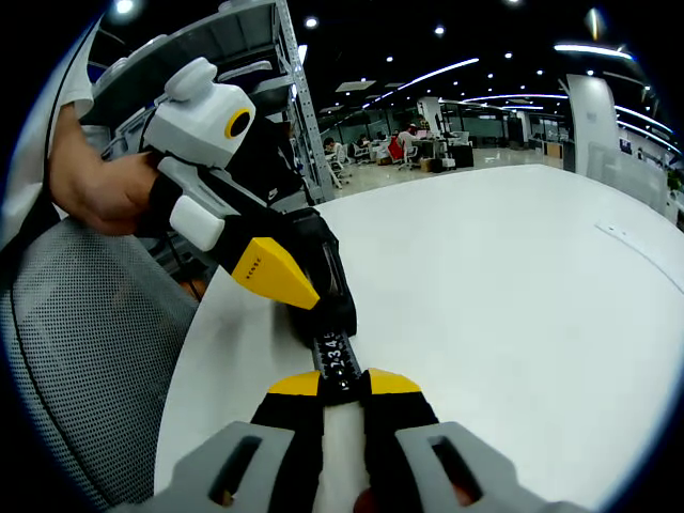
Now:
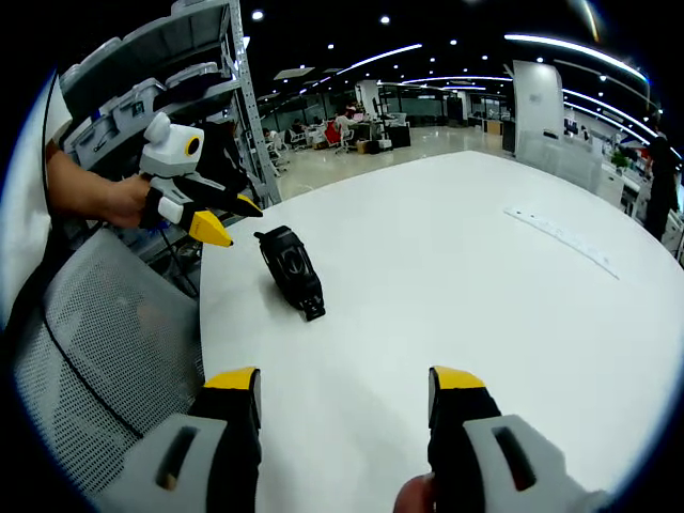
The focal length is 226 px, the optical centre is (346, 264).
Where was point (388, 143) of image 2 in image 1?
[451, 162]
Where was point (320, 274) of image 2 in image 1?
[361, 292]
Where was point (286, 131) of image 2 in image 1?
[350, 145]
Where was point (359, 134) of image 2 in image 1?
[422, 151]
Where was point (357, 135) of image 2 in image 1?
[420, 152]
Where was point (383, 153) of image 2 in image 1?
[446, 172]
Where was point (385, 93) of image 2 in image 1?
[447, 112]
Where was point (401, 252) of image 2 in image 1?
[485, 272]
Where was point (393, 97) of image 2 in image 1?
[455, 116]
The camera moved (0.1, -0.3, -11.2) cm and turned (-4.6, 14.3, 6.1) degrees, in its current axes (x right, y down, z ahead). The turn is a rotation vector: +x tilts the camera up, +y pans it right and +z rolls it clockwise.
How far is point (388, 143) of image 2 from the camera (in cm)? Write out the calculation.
Same point in image 1: (451, 162)
Lens distortion: too large to triangulate
Estimated depth ≈ 399.5 cm
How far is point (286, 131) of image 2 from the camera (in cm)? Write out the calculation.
Same point in image 1: (350, 145)
Lens distortion: too large to triangulate
Estimated depth ≈ 515.6 cm
